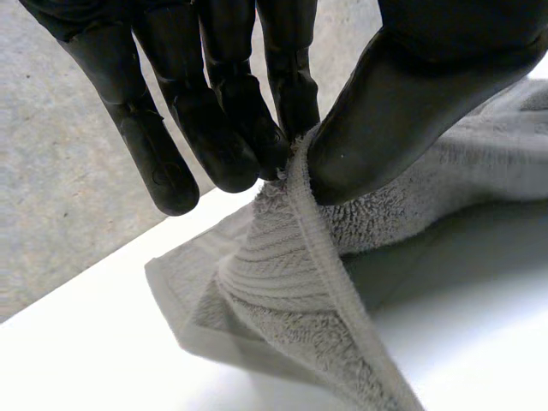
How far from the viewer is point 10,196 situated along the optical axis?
0.53 m

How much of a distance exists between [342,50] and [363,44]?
94 millimetres

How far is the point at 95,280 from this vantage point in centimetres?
51.6

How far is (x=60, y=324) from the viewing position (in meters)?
0.42

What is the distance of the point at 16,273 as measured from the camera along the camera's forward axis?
21.21 inches

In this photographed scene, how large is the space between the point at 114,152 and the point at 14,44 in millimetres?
213

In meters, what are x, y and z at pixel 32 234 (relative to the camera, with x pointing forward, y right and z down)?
(0.549, -0.399, 0.043)

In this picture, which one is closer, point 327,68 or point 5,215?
point 5,215

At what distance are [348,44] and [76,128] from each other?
2.407 ft

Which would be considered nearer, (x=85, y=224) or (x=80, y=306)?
(x=80, y=306)

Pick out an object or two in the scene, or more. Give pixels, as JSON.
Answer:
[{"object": "towel", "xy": [300, 282]}]

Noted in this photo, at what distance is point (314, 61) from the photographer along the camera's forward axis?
0.87 metres

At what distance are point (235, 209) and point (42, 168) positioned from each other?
0.33 m

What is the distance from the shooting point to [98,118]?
595 mm

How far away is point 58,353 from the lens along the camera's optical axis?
0.35 metres

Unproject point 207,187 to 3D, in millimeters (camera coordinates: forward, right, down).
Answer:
(721, -144, -46)

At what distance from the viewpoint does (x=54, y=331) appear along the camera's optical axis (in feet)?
1.32
